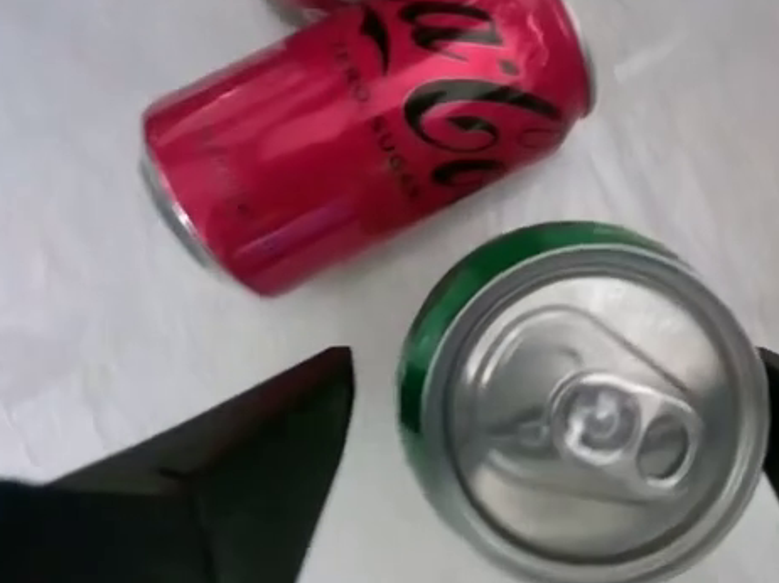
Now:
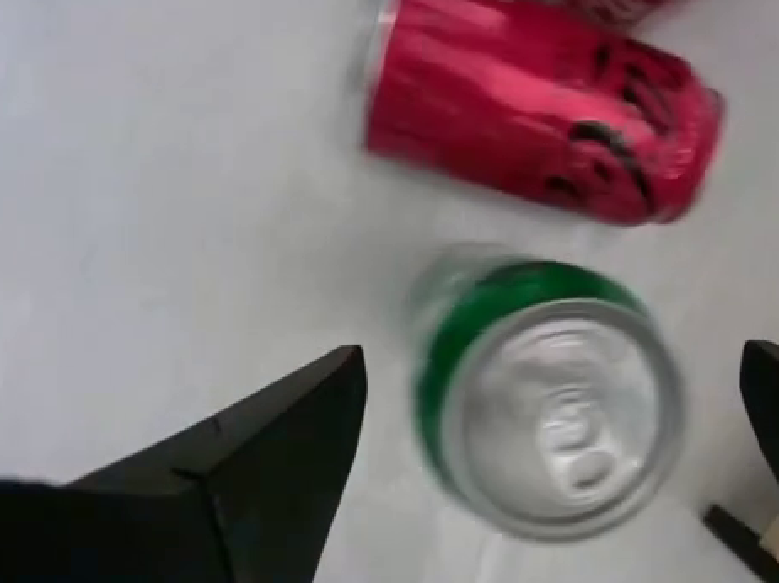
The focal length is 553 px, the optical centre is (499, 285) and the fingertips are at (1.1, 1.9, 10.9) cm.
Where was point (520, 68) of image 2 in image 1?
[315, 110]
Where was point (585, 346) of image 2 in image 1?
[551, 317]
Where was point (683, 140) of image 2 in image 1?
[516, 21]
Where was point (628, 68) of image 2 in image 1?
[405, 14]
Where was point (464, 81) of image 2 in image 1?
[286, 158]
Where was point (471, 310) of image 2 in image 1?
[413, 363]
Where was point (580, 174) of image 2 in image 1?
[454, 144]
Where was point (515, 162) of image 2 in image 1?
[394, 188]
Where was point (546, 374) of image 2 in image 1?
[532, 377]
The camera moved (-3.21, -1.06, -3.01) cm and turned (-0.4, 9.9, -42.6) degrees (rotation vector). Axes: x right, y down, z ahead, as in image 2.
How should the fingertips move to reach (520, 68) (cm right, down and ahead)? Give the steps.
In image 1: (315, 110)
Lens distortion: small
Without the rotation = (315, 110) rotated by (0.4, -9.9, 42.6) degrees = (394, -20)
Shift in x = 394 - 520 = -126 px
Pixels from centre = 394 - 499 = -105 px
Depth = (focal length * move right - pixels from centre * move ahead) / shift = (553 * (-3.21) - (-105) * (-3.01)) / (-126) = (-1775.13 - 316.05) / (-126) = -2091.18 / (-126) = 16.6 cm
Right of the camera = (x - centre x) * depth / focal length = (520 - 499) * 16.6 / 553 = 0.6 cm
Down from the camera = (y - centre y) * depth / focal length = (68 - 285) * 16.6 / 553 = -6.5 cm
Offset = (right, down, depth) - fingertips = (0.6, -6.5, 16.6) - (1.1, 1.9, 10.9) = (-0.5, -8.4, 5.7) cm
Between the fingers? no
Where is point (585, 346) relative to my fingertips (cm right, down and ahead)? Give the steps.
In image 1: (551, 317)
Lens distortion: small
Without the rotation = (551, 317) rotated by (0.4, -9.9, 42.6) degrees = (430, 306)
Shift in x = 430 - 585 = -155 px
Pixels from centre = 430 - 499 = -69 px
Depth = (focal length * move right - pixels from centre * move ahead) / shift = (553 * (-3.21) - (-69) * (-3.01)) / (-155) = (-1775.13 - 207.69) / (-155) = -1982.82 / (-155) = 12.8 cm
Right of the camera = (x - centre x) * depth / focal length = (585 - 499) * 12.8 / 553 = 2.0 cm
Down from the camera = (y - centre y) * depth / focal length = (346 - 285) * 12.8 / 553 = 1.4 cm
Offset = (right, down, depth) - fingertips = (2.0, 1.4, 12.8) - (1.1, 1.9, 10.9) = (0.9, -0.5, 1.9) cm
Between the fingers? no
